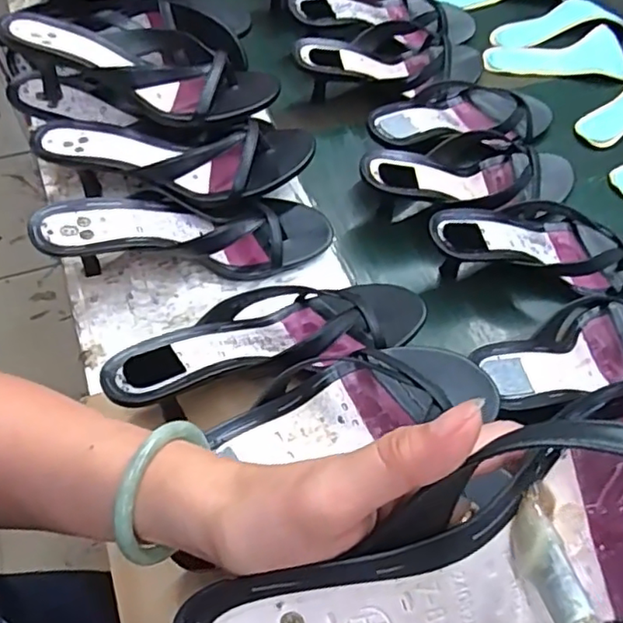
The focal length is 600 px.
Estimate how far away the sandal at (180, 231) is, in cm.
50.9
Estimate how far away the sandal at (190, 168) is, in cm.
53.0
